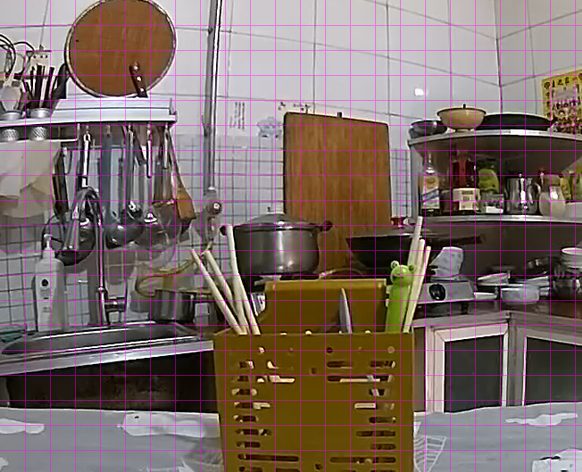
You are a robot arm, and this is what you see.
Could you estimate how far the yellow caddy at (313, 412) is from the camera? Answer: approx. 39 cm
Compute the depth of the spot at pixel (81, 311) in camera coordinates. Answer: approx. 163 cm
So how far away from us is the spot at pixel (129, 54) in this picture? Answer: approx. 173 cm
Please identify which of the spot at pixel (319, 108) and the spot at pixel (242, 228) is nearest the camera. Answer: the spot at pixel (242, 228)
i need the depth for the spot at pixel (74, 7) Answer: approx. 167 cm
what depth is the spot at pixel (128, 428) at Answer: approx. 56 cm
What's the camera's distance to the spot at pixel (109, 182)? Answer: approx. 166 cm
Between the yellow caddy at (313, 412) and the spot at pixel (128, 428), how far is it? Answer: approx. 27 cm
